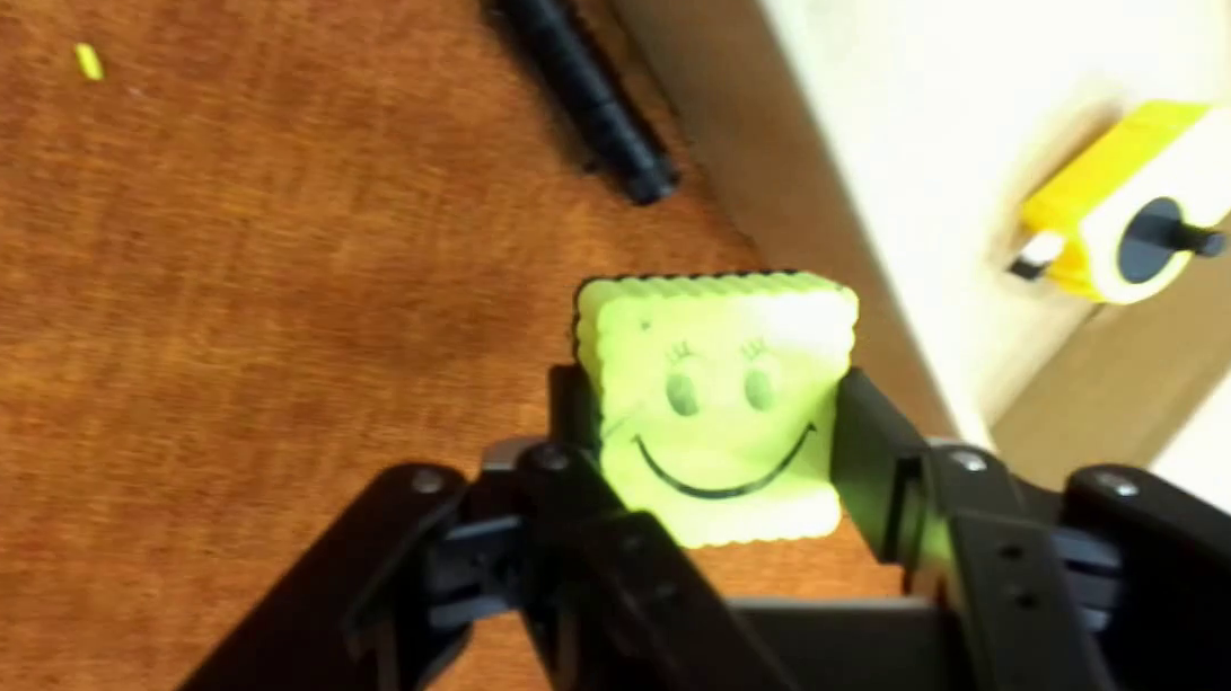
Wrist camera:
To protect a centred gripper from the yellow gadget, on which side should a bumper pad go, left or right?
right
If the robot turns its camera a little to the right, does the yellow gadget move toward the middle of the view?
yes
